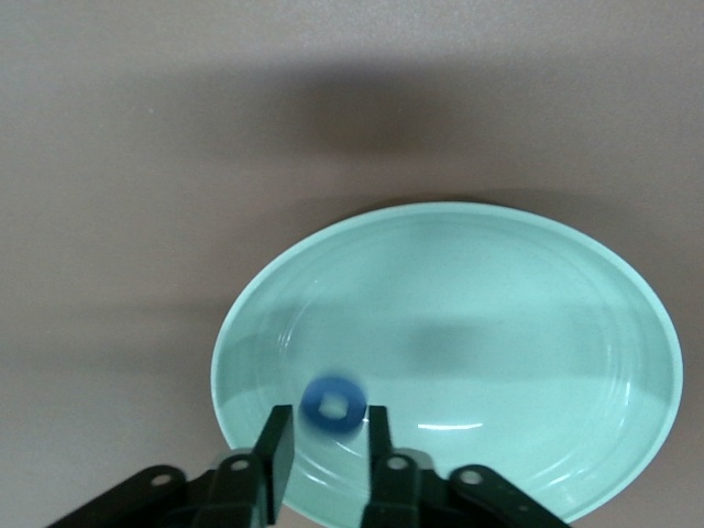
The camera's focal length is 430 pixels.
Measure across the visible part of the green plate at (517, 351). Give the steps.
Real span ~ 18.0 cm
Edges: (237, 298), (679, 396)
Span in the image = sqrt((679 - 237)**2 + (396 - 298)**2) = 453 px
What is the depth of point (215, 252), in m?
0.186
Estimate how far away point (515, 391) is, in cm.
20.3
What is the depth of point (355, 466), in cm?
23.1
